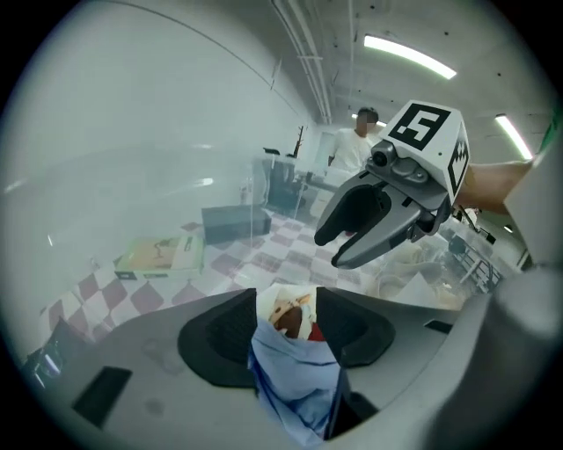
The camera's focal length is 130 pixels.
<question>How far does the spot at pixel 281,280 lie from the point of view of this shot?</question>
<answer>344 mm.</answer>
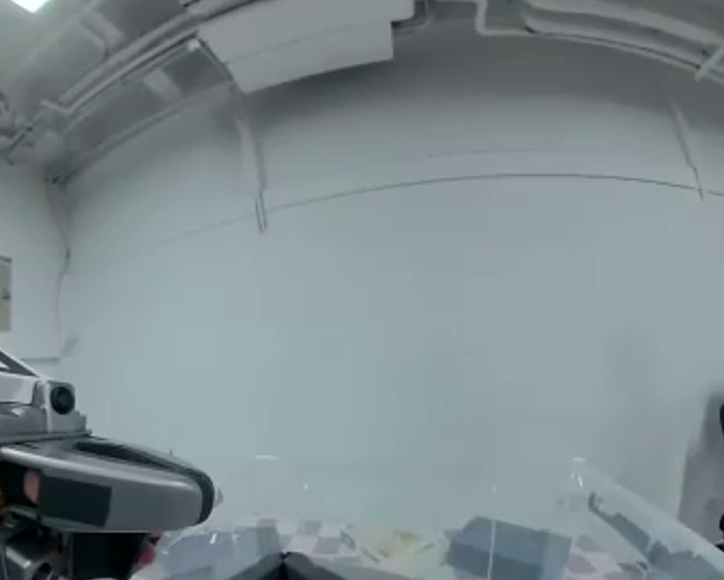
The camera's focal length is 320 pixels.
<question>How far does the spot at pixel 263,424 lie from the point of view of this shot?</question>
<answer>1595 mm.</answer>
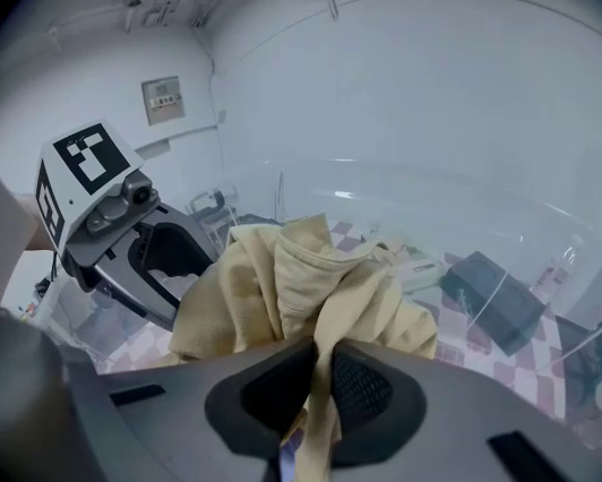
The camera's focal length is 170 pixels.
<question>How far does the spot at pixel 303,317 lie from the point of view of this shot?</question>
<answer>109 mm.</answer>
